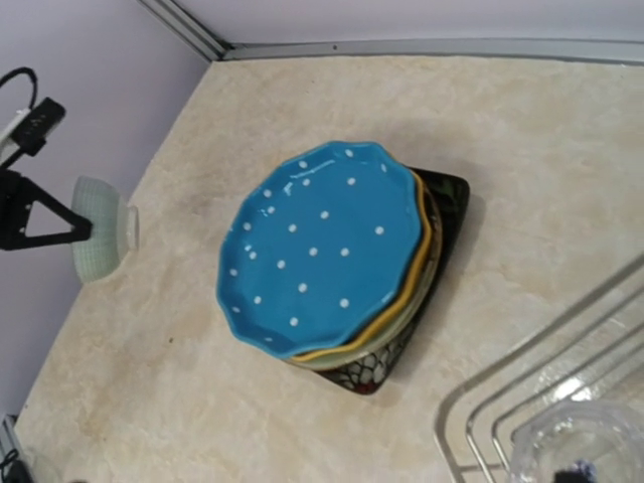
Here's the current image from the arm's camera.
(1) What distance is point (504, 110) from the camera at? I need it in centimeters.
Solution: 44.1 centimeters.
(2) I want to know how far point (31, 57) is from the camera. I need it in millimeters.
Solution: 684 millimeters.
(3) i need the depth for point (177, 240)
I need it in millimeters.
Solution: 664 millimeters.
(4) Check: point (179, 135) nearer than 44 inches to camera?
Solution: Yes.
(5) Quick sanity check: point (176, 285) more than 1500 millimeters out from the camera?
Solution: No.
